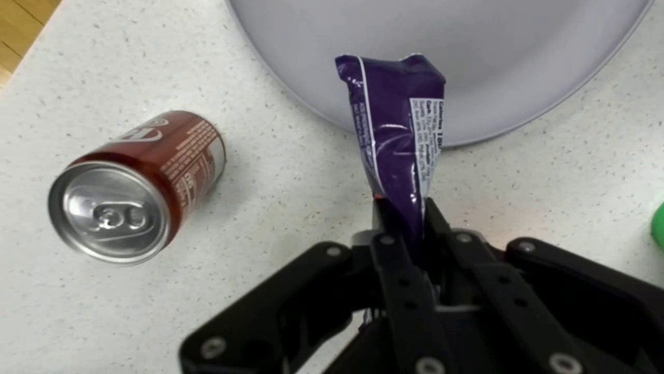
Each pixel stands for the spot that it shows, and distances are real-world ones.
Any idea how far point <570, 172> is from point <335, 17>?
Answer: Point <335, 17> lies at a distance from point <570, 172> of about 8.0 in.
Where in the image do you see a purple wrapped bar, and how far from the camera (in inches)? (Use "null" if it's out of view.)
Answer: <392, 120>, 5.6 in
